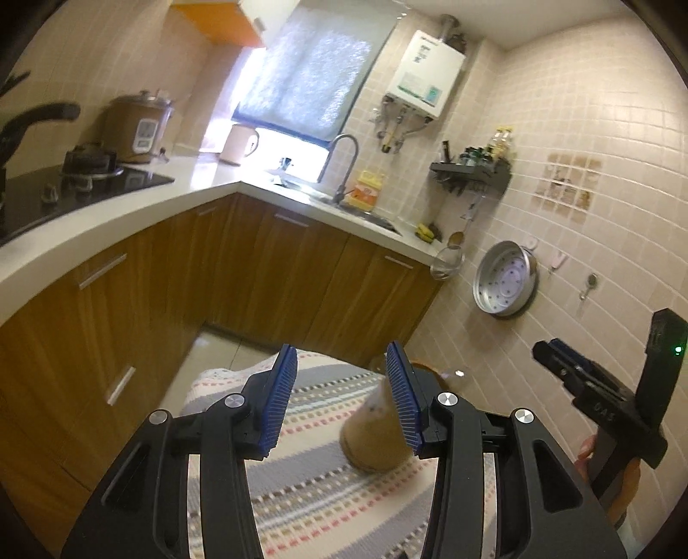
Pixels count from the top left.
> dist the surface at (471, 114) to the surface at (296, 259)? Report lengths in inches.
52.4 inches
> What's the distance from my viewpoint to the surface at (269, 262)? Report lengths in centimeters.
112.4 centimeters
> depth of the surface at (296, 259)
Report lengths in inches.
44.2 inches
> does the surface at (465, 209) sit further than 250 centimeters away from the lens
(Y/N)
N
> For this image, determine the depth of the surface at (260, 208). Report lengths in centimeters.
101.2 centimeters
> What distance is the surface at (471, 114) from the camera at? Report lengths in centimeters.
121.3 centimeters
